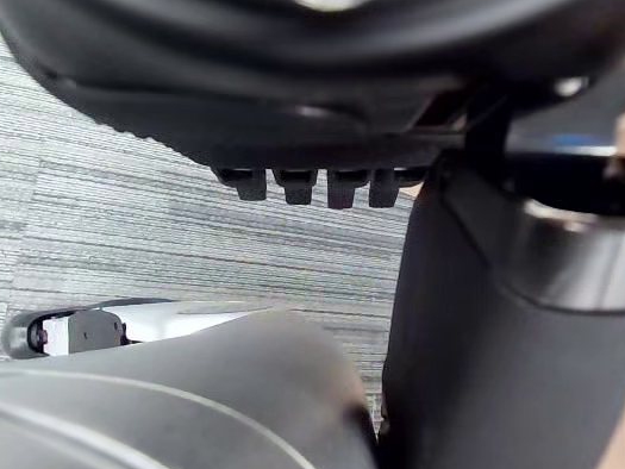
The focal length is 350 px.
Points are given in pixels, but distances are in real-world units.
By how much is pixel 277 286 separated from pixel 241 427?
0.459 meters

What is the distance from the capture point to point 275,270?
52.2cm

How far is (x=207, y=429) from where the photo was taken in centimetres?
6.0

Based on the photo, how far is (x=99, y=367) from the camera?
69mm

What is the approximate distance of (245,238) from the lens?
1.702ft

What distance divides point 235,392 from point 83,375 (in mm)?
28

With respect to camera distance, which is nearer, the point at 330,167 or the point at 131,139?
the point at 330,167

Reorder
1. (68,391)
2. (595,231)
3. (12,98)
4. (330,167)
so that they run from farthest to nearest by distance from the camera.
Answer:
(12,98), (330,167), (68,391), (595,231)

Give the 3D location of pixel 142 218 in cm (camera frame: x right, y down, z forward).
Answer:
(-22.8, -2.1, 47.8)

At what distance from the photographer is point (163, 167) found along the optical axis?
0.504m

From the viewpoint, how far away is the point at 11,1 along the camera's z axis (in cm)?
4.3

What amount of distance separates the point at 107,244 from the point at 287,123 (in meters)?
0.478

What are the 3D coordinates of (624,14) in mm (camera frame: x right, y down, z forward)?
(35, -25, 39)

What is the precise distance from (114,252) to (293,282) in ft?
0.788

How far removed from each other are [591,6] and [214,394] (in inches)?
3.15

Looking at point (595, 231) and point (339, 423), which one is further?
point (339, 423)

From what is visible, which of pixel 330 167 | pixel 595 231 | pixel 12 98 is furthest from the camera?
pixel 12 98

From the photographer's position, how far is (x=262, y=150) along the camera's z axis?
0.230ft

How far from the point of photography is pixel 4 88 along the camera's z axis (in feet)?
1.509

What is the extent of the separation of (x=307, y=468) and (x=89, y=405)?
0.124ft

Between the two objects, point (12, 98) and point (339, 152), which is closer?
point (339, 152)

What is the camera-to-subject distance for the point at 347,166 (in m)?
0.079

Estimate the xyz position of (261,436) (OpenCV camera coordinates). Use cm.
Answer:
(-0.9, 3.6, 6.2)
